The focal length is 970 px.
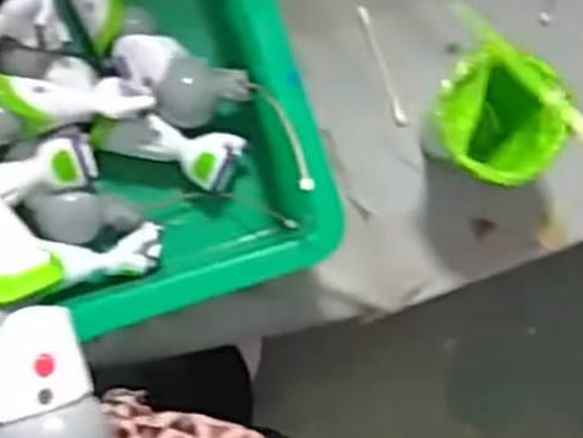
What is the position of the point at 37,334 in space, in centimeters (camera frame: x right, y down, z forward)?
(-7.9, 3.6, 30.5)

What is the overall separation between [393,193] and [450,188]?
36mm

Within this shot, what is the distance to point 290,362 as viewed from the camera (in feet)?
4.167

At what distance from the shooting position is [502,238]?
1.930 ft

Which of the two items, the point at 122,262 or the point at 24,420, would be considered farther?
the point at 122,262

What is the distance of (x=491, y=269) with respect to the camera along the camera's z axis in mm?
590

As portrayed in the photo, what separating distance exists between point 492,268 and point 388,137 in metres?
0.102

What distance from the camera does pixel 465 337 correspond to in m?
1.311

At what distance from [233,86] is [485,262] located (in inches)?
7.44

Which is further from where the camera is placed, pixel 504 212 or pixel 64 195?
pixel 504 212

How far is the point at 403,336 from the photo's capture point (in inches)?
51.46

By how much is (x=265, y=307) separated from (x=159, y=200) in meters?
0.089

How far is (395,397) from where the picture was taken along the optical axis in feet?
4.337

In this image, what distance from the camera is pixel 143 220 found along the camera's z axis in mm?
536

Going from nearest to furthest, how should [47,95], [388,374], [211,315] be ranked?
[47,95] < [211,315] < [388,374]

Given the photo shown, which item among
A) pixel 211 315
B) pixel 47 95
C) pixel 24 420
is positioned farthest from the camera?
pixel 211 315

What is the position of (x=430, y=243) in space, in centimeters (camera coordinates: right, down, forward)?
(8.3, 1.5, 58.2)

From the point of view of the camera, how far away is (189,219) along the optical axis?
0.549 m

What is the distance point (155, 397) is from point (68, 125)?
27.08 inches

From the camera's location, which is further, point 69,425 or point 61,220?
point 61,220

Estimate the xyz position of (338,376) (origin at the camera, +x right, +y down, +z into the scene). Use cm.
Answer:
(6.2, 20.9, 129.9)

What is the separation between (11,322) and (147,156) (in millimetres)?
226

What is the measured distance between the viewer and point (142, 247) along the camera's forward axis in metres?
0.521
